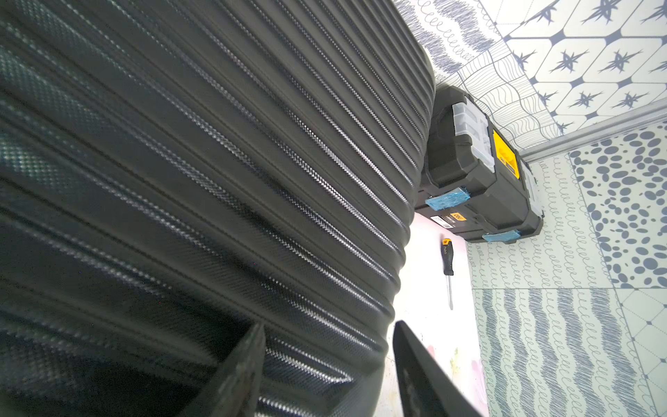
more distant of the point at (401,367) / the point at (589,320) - the point at (589,320)
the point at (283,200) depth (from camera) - 4.3 inches
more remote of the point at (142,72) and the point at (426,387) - the point at (142,72)
